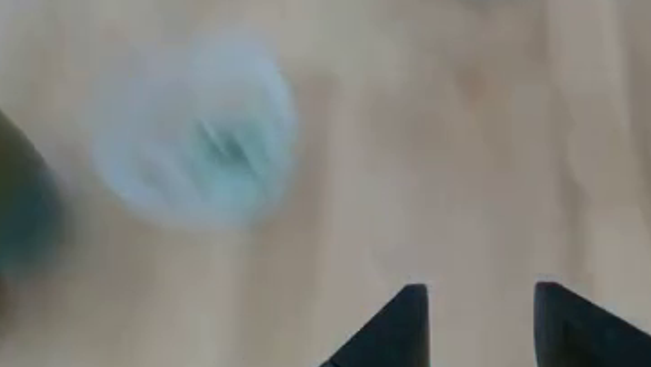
| the surface at (283, 114) distance from the surface at (6, 188) | 140mm |
| the surface at (610, 299) distance from the surface at (400, 340) | 263mm |
| the surface at (217, 131) distance from the surface at (194, 96) | 24mm |
| distance from camera to the surface at (194, 96) | 371mm |
| the surface at (217, 131) camera range | 377mm |
| farther one between the surface at (232, 161) and the surface at (610, 299) | the surface at (232, 161) |
| estimated depth of the surface at (283, 114) | 335mm |
